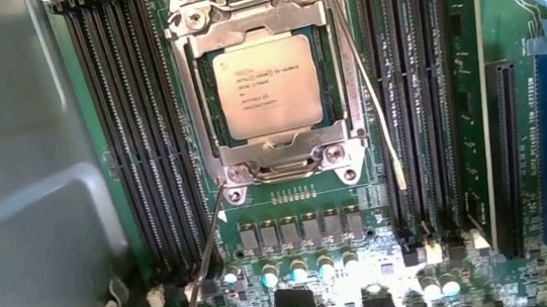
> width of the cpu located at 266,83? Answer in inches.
1.7 in
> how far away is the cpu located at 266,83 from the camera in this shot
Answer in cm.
17.0 cm
